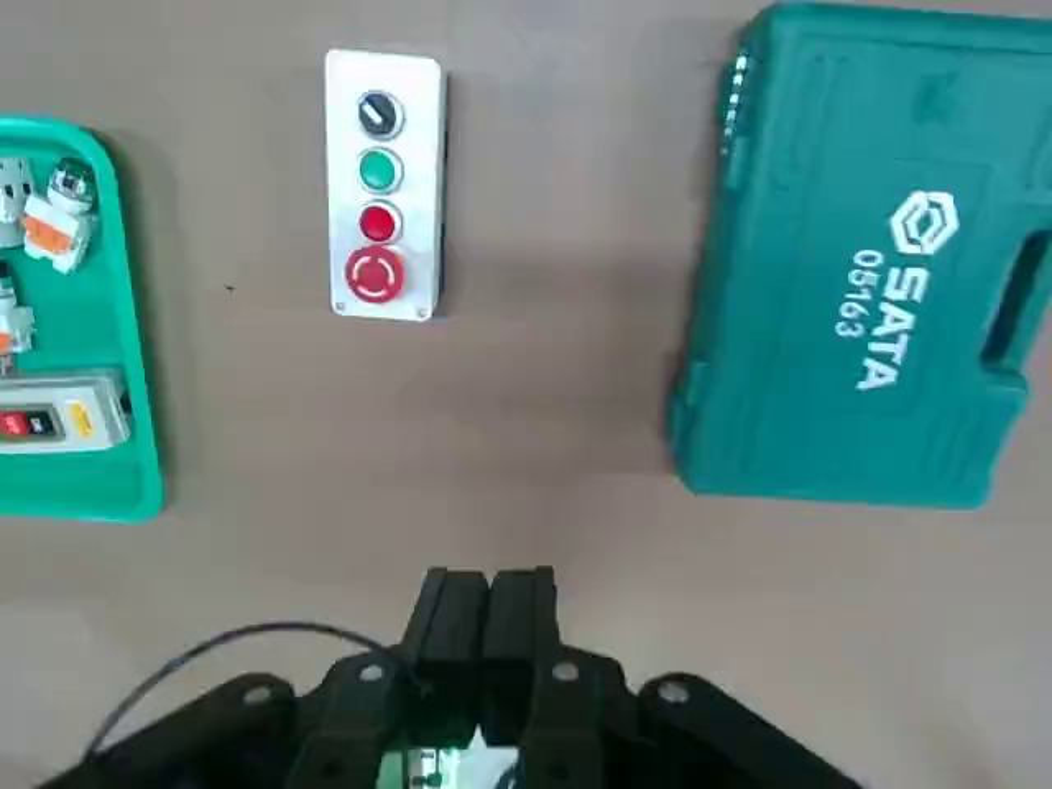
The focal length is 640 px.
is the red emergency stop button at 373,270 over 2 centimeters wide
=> Yes.
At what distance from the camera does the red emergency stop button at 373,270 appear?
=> 42.3 centimeters.
